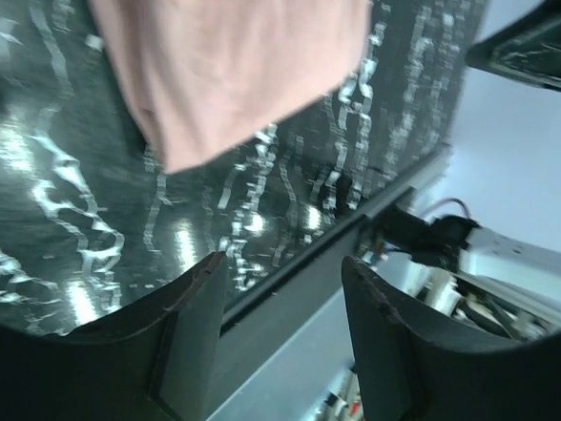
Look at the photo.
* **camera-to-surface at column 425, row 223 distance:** 24.1 inches
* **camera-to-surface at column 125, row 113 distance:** 8.7 inches
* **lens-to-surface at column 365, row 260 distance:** 25.4 inches
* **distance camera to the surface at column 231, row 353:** 16.9 inches
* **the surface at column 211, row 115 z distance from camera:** 9.0 inches
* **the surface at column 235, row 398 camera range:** 19.1 inches
